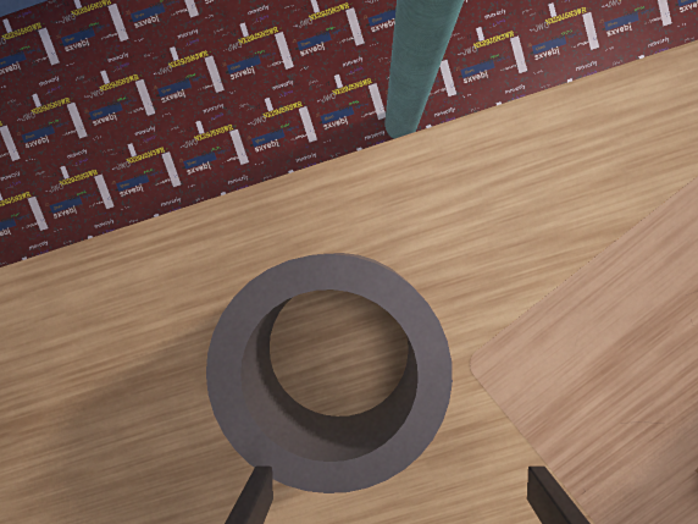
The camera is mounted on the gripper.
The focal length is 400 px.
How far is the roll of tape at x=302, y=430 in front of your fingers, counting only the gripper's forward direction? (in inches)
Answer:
Approximately 1.9 inches.
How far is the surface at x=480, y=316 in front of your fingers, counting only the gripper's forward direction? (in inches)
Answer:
Approximately 2.9 inches.
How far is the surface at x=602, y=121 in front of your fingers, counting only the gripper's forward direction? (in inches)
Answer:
Approximately 2.9 inches.
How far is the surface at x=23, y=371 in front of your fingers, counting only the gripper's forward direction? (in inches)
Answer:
Approximately 2.9 inches.
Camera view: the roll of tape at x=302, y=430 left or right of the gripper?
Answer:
Going by the photo, left.
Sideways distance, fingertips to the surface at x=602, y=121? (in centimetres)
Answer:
10.8 centimetres to the right, roughly.
